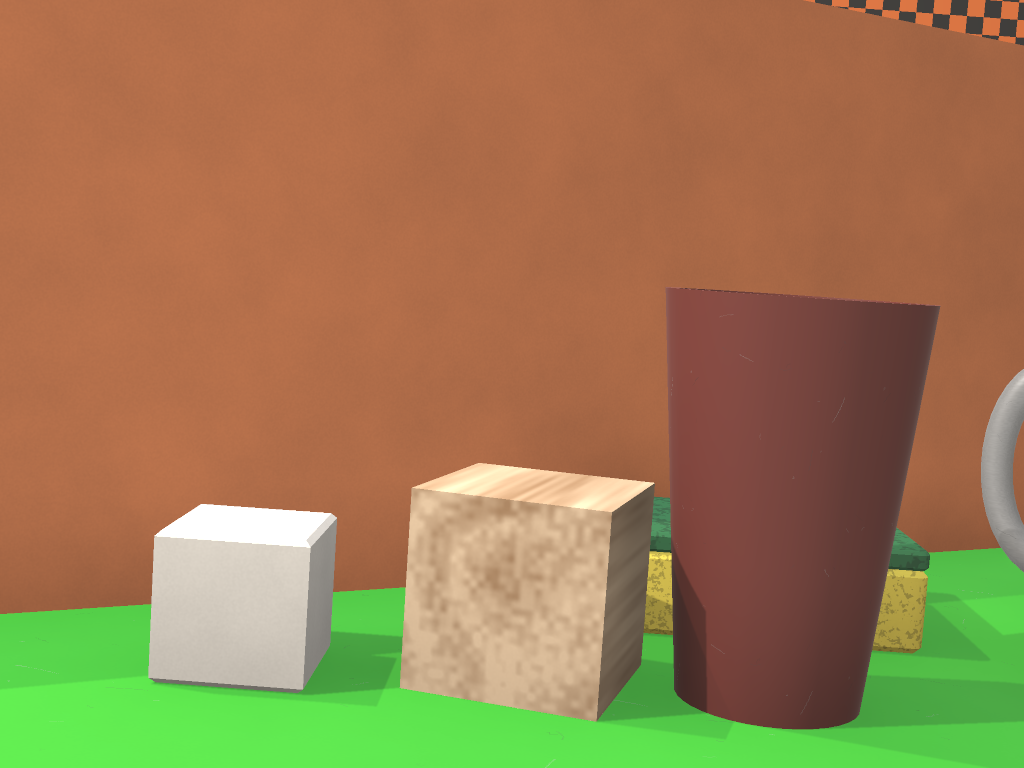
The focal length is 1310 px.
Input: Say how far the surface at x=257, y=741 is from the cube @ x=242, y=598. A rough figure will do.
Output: The vector from the surface at x=257, y=741 to the cube @ x=242, y=598 has a length of 4 cm.
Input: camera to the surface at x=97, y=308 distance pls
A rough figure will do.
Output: The z-distance from the camera to the surface at x=97, y=308 is 39 cm.
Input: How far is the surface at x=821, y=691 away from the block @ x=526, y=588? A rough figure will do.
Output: The block @ x=526, y=588 lies at a distance from the surface at x=821, y=691 of about 8 cm.
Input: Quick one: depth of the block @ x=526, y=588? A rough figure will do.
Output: The scene depth at the block @ x=526, y=588 is 33 cm.
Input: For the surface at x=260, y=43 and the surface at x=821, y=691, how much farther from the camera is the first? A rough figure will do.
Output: The surface at x=260, y=43 is farther from the camera than the surface at x=821, y=691 by 7 cm.
